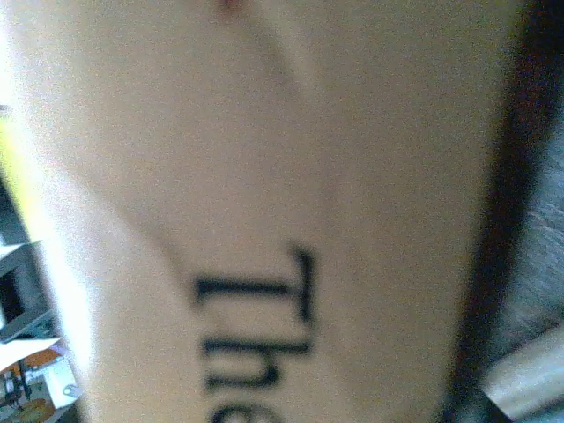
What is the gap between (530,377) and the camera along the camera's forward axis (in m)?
0.131

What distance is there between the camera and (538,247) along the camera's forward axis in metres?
0.117

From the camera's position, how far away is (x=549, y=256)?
0.377ft

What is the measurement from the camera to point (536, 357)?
0.416 ft

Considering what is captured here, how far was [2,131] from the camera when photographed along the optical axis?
0.144 meters

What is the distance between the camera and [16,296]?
28.0 centimetres
